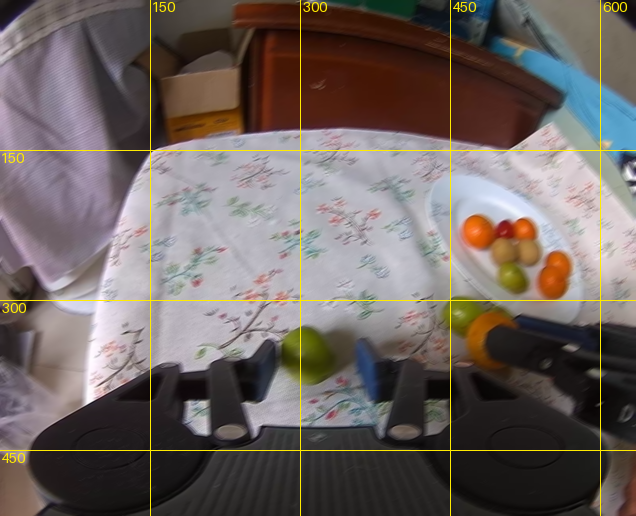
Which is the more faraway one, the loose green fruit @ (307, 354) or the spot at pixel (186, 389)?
The loose green fruit @ (307, 354).
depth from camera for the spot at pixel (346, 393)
16.2 centimeters.
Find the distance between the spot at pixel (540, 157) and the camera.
34.8 centimeters.
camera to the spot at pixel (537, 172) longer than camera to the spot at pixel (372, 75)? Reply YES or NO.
YES.
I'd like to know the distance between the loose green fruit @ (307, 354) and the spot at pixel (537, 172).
47.7 centimeters.
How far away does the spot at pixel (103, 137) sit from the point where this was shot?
29.6 centimeters.
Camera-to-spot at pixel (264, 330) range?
18.1 centimeters.
